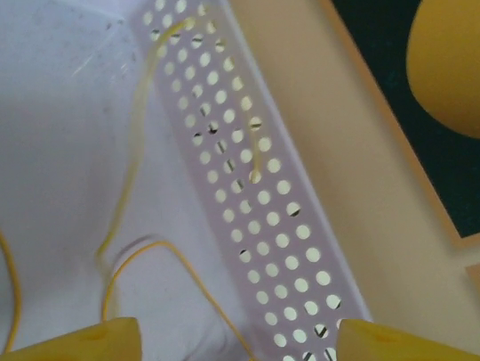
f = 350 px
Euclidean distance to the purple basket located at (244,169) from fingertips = 15.2 centimetres
